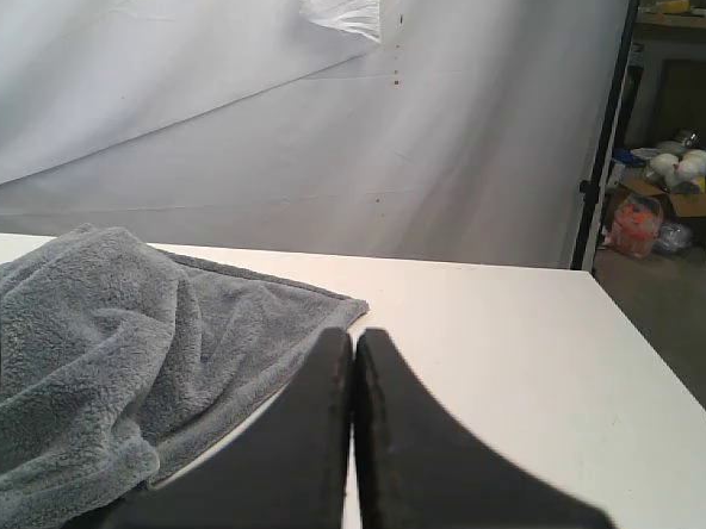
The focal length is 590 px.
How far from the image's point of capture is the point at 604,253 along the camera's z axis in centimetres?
278.1

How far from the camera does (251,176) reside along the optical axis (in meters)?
1.210

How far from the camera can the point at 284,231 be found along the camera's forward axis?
1.268 metres

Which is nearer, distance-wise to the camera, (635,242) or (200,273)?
(200,273)

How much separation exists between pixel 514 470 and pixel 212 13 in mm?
1148

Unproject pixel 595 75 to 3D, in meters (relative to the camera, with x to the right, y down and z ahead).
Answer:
(0.488, -0.381, 1.181)

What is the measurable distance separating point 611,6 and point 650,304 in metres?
1.520

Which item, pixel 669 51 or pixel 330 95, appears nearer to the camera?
pixel 330 95

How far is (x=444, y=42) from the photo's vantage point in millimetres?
1130

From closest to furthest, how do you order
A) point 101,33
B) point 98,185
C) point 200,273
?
point 200,273
point 101,33
point 98,185

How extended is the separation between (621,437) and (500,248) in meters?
0.908

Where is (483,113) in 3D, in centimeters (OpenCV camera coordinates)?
(26.7, -30.8, 119.4)

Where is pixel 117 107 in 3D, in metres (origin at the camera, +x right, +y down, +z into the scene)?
(-0.456, -0.304, 1.127)

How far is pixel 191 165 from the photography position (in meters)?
1.188

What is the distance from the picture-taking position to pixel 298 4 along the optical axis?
107.6cm

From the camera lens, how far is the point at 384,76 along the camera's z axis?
114.8cm

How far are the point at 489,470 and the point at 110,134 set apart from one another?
1218mm

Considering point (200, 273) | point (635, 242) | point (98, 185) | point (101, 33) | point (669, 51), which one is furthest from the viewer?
point (669, 51)

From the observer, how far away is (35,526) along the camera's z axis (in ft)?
0.903

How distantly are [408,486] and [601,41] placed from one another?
4.203 ft

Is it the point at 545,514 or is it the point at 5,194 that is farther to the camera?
the point at 5,194

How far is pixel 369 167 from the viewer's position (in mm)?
1222

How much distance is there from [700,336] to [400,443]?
2413mm
